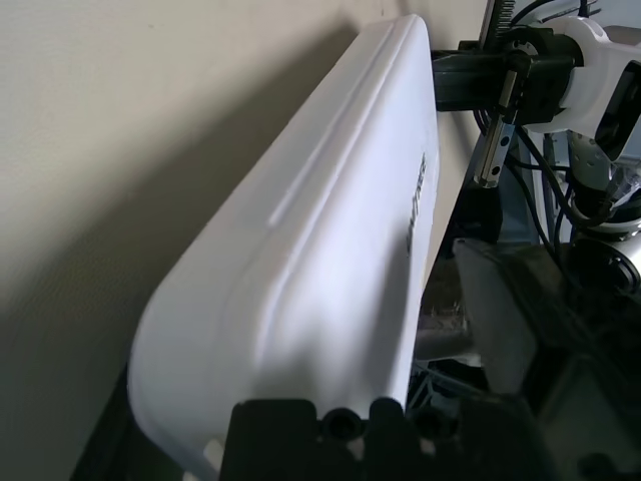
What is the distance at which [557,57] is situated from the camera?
9.10 inches

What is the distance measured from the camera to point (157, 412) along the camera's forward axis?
6.5cm

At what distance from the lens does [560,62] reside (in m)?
0.231

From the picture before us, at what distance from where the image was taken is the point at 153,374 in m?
0.065

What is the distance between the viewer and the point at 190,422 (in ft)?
0.212
